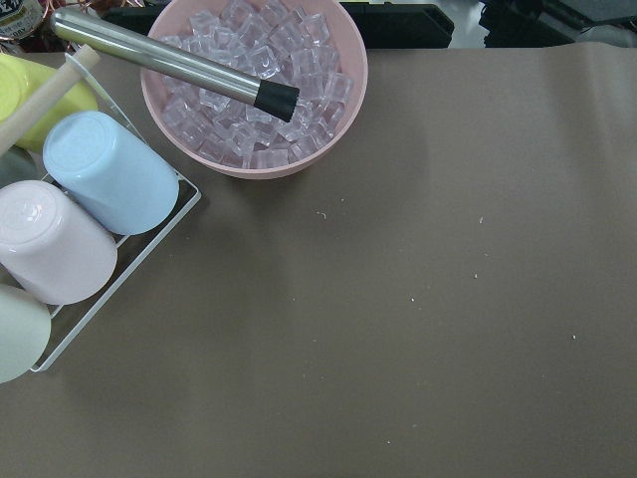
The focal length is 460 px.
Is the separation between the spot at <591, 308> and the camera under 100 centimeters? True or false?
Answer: True
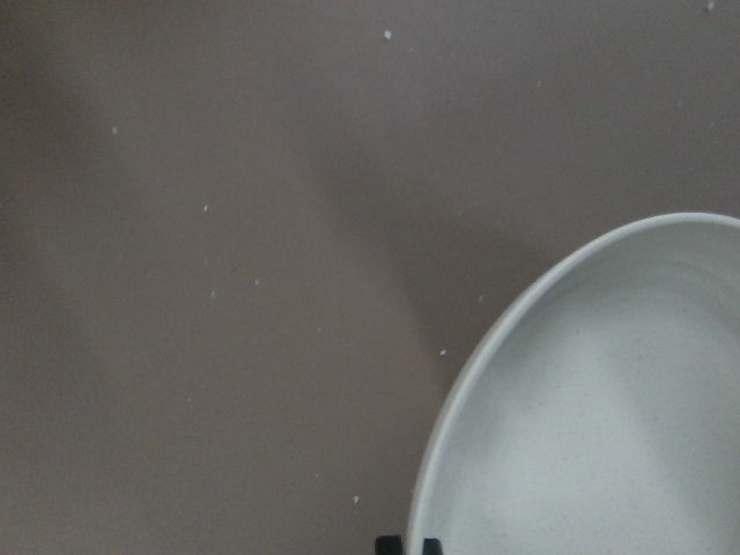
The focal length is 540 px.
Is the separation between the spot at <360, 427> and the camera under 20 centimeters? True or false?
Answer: False
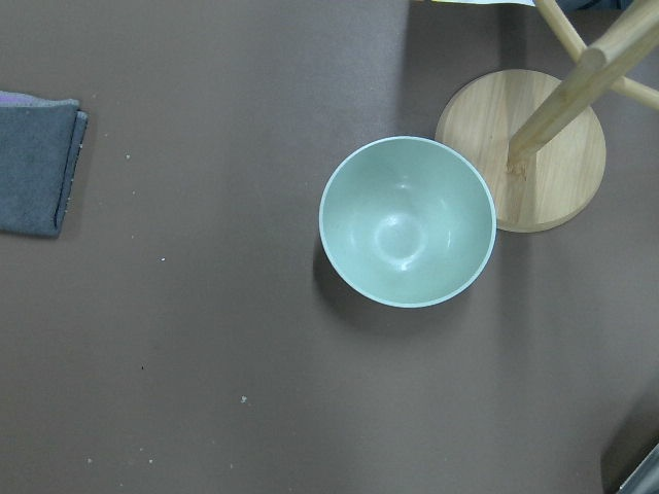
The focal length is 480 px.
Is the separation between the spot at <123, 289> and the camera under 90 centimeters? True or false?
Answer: True
